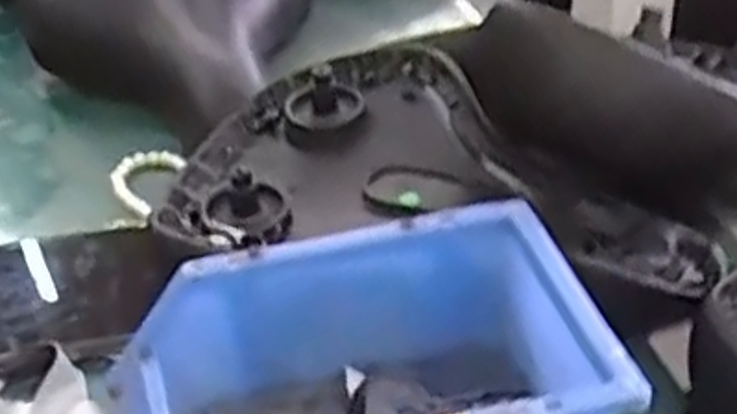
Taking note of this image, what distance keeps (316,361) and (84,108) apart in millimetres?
332

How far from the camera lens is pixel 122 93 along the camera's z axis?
2.390 ft

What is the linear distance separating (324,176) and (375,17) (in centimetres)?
29.3

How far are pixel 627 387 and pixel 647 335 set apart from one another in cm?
14.0

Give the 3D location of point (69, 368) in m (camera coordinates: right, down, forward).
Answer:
(-0.133, 0.072, 0.484)

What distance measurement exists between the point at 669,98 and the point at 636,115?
1.8 cm

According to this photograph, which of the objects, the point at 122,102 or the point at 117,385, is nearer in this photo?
the point at 117,385

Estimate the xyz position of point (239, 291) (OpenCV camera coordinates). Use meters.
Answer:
(-0.052, 0.034, 0.442)

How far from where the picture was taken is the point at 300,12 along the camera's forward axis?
793 mm

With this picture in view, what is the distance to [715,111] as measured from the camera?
1.557 feet

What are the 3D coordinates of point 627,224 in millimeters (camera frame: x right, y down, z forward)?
(115, 8, 503)

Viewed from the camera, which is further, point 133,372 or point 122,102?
point 122,102

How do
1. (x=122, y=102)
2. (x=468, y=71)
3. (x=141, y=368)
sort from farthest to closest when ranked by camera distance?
(x=122, y=102) > (x=468, y=71) > (x=141, y=368)

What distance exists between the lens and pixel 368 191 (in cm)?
52.8

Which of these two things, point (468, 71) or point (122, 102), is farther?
point (122, 102)

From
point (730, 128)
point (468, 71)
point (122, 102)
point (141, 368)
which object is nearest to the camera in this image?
point (141, 368)

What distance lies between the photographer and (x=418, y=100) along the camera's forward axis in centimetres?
57.7

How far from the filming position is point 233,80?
0.693 m

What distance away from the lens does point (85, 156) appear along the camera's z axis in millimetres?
667

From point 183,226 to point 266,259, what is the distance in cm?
10.0

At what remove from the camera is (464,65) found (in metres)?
0.550

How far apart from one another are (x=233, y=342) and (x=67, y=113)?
33.1 centimetres

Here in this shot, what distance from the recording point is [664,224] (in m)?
0.510
